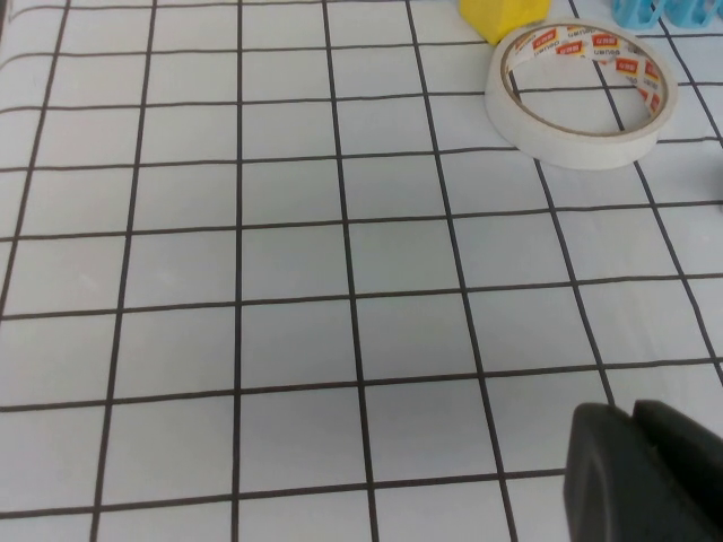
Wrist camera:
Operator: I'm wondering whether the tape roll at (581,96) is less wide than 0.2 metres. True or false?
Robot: True
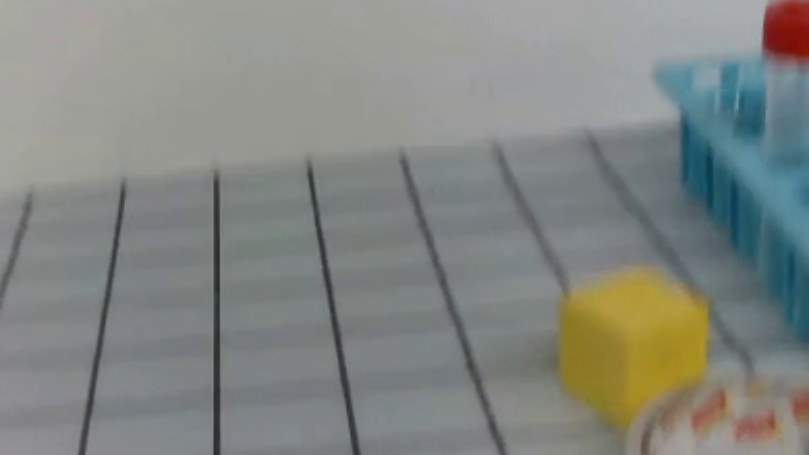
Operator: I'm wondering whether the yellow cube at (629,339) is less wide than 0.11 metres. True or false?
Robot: True
